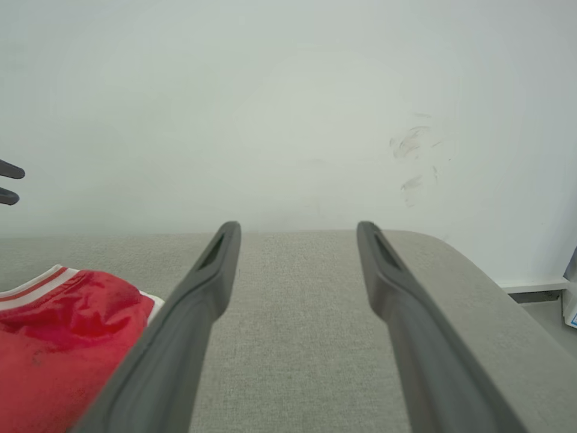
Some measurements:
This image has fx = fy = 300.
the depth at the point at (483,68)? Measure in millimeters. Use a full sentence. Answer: The point at (483,68) has a depth from the camera of 551 mm.
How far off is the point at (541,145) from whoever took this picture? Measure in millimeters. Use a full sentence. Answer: From where the picture was taken, the point at (541,145) is about 626 mm away.
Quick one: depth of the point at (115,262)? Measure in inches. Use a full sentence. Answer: From the viewpoint of this photo, the point at (115,262) is 14.9 in away.
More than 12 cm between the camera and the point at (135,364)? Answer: No.
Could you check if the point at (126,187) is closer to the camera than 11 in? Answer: No.
